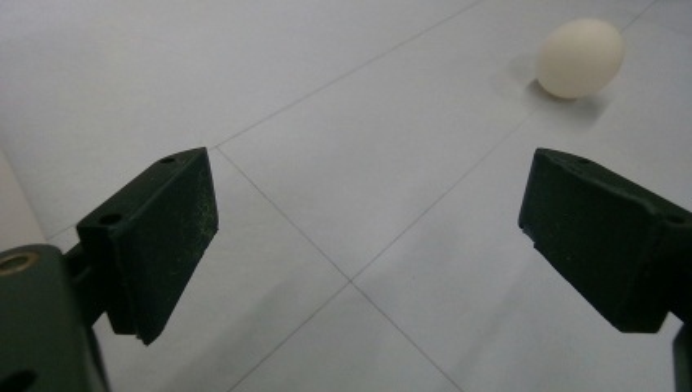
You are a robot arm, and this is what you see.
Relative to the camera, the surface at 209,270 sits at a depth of 13.0 cm.
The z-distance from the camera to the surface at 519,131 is 18.4 cm.
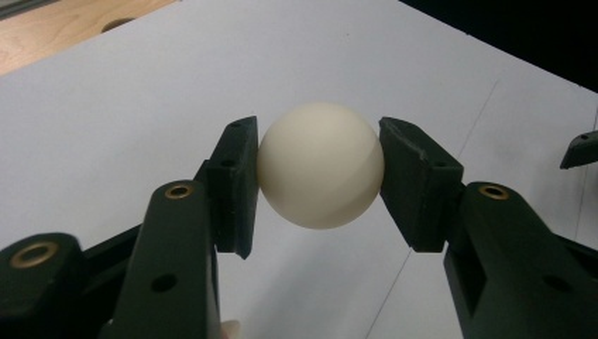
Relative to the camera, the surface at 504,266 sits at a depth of 5.7 cm.
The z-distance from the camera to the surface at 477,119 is 27.1 cm.
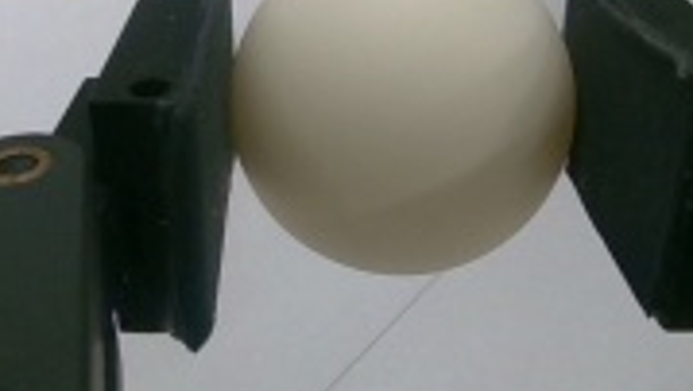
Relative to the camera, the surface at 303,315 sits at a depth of 30.3 cm.
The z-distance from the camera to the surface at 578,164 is 11.0 cm.
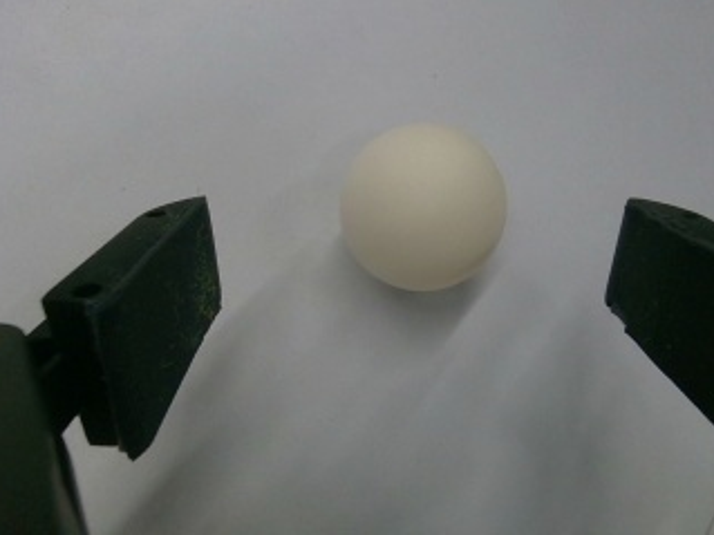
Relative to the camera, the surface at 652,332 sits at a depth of 8.8 cm.
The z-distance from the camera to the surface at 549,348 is 12.7 cm.
